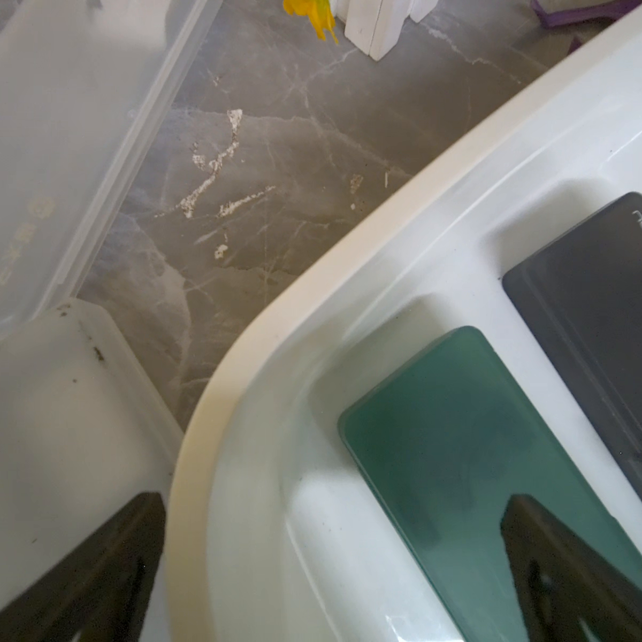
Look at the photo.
Which way should the gripper move sideways to get away from the frosted case at 34,423, left or right? Format: JSON
Answer:
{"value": "right"}
Compared with the frosted case at 34,423, is the green case at 450,433 on the right or the left in the picture? Format: JSON
Answer:
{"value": "right"}
Would the fingertips go beyond being level with the frosted case at 34,423 if the gripper moved 20 millimetres the way it points? Format: JSON
Answer:
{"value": false}
